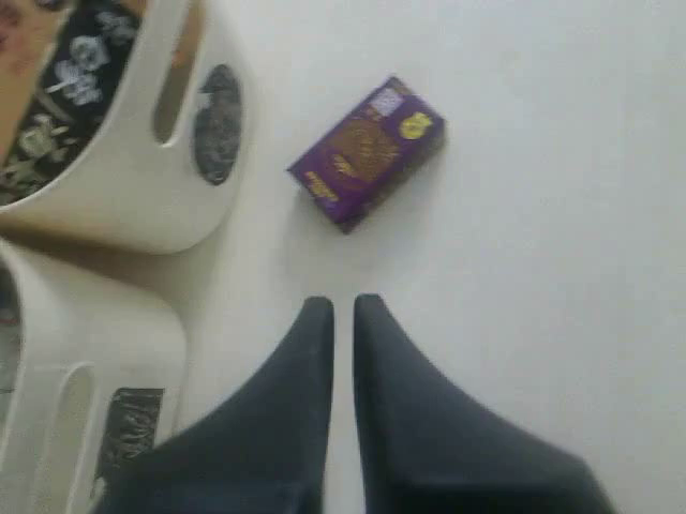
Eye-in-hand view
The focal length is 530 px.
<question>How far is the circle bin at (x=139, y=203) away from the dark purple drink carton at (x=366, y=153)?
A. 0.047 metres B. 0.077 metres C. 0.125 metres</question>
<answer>C. 0.125 metres</answer>
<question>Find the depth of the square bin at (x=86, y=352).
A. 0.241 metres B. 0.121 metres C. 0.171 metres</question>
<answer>A. 0.241 metres</answer>
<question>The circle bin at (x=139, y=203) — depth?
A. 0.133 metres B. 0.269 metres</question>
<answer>B. 0.269 metres</answer>
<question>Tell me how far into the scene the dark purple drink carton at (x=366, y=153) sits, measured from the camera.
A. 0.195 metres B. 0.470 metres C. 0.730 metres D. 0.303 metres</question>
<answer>D. 0.303 metres</answer>
